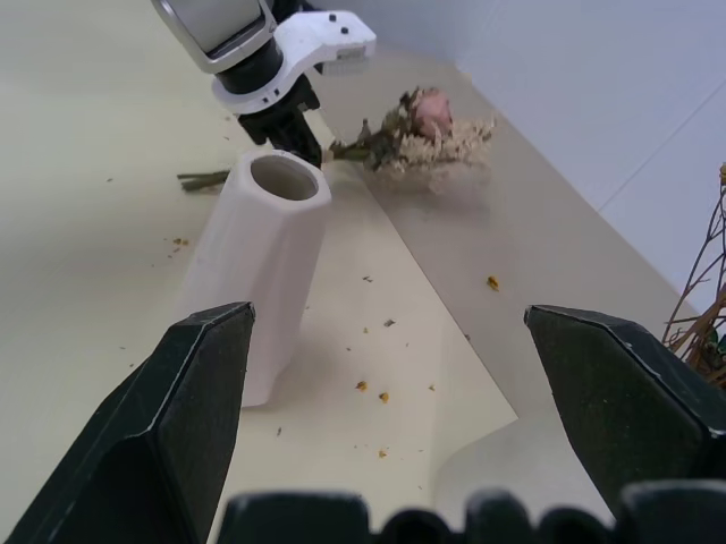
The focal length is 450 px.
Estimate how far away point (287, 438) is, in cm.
26.6
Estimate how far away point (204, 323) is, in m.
0.08
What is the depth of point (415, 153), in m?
0.43
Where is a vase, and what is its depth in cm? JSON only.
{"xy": [258, 248], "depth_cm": 19.1}
